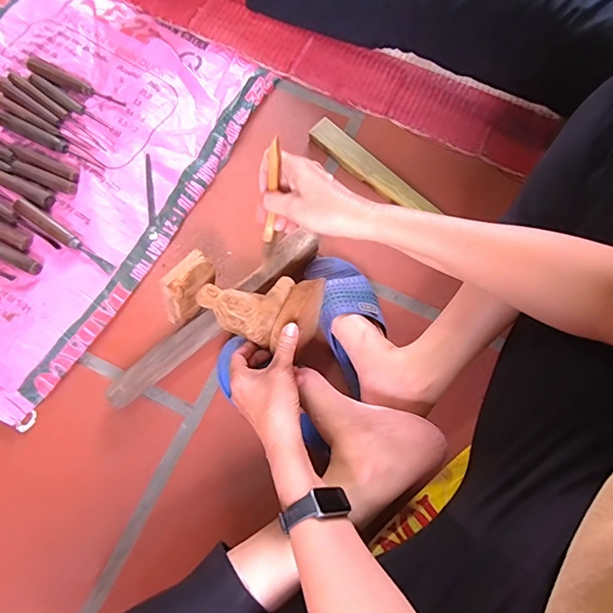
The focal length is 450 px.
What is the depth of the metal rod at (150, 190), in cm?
66.4
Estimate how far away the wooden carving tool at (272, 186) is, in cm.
47.6
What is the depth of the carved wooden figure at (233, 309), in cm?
53.1
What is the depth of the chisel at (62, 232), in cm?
62.8
